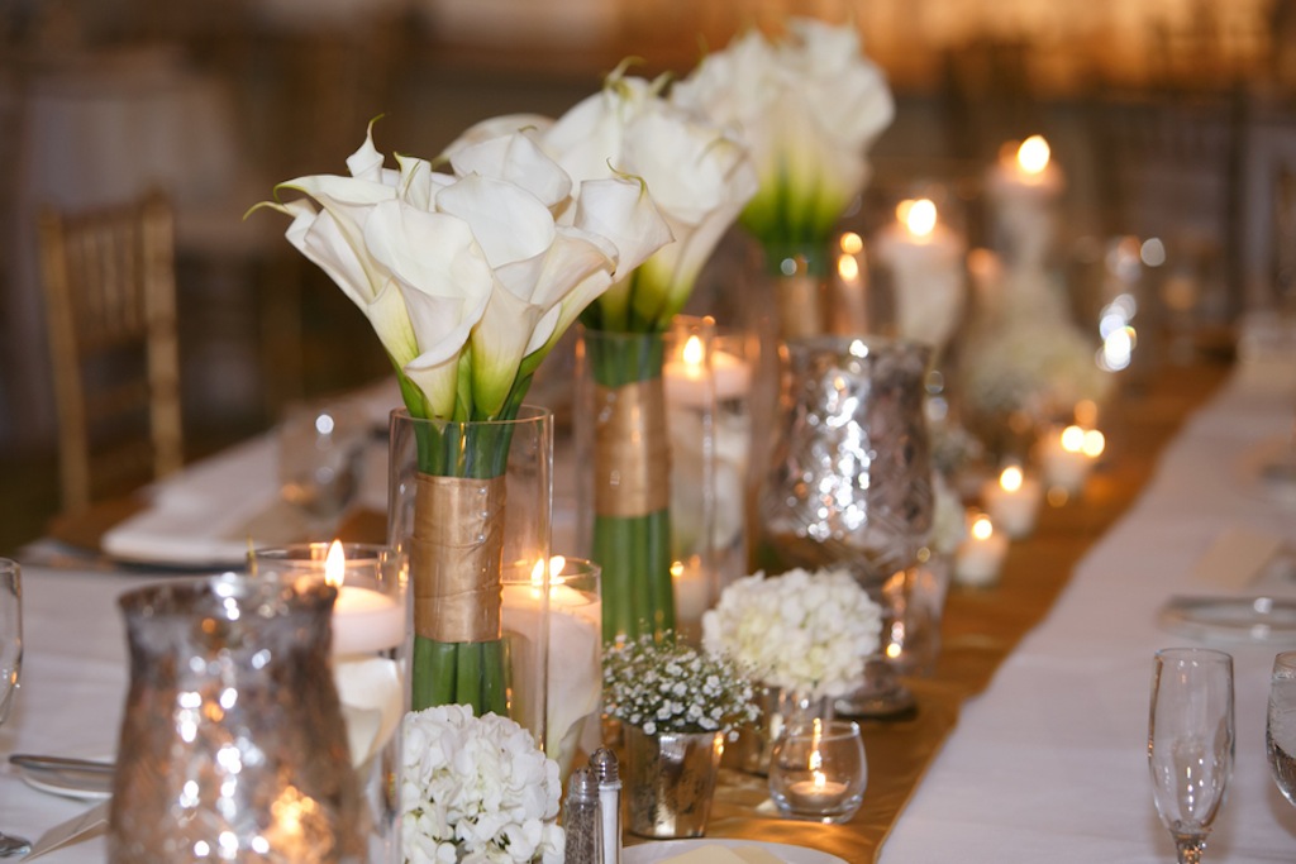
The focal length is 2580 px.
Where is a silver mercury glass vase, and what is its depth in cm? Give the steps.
Location: (853, 478)
Endpoints: (846, 338), (866, 714)
Span in pixels = sqrt((866 - 846)^2 + (714 - 338)^2) = 377 px
Physical span ≈ 28.1 cm
Distance from the camera = focal length * physical span / span in pixels = 2580 * 28.1 / 377 = 192.3 cm
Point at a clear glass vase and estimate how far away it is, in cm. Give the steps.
Location: (476, 558)
Endpoints: (466, 424), (489, 711)
Span in pixels = sqrt((489 - 466)^2 + (711 - 424)^2) = 288 px
Physical span ≈ 17.5 cm
Distance from the camera = focal length * physical span / span in pixels = 2580 * 17.5 / 288 = 156.8 cm
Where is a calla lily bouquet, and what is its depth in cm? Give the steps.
Location: (470, 310)
Endpoints: (453, 698), (475, 139)
Span in pixels = sqrt((475 - 453)^2 + (698 - 139)^2) = 559 px
Physical span ≈ 33.5 cm
Distance from the camera = focal length * physical span / span in pixels = 2580 * 33.5 / 559 = 154.6 cm
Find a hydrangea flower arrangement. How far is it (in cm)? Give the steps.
Location: (797, 630)
Endpoints: (703, 619), (878, 638)
Span in pixels = sqrt((878 - 703)^2 + (638 - 619)^2) = 176 px
Physical span ≈ 12.0 cm
Distance from the camera = focal length * physical span / span in pixels = 2580 * 12.0 / 176 = 175.9 cm
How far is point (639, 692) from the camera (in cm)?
166.5
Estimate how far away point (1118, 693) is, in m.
2.007
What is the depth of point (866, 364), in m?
1.925
